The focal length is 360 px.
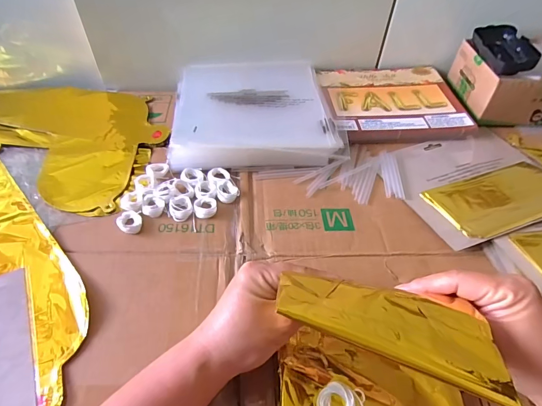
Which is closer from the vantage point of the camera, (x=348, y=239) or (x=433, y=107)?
(x=348, y=239)

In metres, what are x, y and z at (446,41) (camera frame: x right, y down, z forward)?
(0.416, -0.388, 0.913)

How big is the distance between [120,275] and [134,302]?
0.037m

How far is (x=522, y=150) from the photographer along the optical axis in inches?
20.32

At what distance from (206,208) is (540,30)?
2.704ft

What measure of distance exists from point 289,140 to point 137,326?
11.15 inches

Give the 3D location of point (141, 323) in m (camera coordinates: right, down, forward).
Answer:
(-0.121, 0.113, 0.330)

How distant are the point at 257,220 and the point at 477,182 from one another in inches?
10.40

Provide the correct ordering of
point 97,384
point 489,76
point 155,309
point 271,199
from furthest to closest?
1. point 489,76
2. point 271,199
3. point 155,309
4. point 97,384

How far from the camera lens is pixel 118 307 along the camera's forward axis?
13.33 inches

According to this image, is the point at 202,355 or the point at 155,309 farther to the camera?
the point at 155,309

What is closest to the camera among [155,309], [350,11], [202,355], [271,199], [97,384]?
[202,355]

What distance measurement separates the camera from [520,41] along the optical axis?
1.748 ft

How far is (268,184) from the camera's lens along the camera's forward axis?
459mm

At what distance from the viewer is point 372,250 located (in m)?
0.397

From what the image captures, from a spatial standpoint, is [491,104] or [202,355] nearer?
[202,355]

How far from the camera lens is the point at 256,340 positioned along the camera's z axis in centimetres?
26.6

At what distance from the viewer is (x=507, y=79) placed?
0.502 metres

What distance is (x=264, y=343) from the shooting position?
0.884 ft

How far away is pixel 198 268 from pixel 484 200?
327mm

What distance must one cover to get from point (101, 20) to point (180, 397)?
1.893 feet

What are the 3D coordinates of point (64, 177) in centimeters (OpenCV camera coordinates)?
(-26.5, -3.3, 44.5)

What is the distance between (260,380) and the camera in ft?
1.021
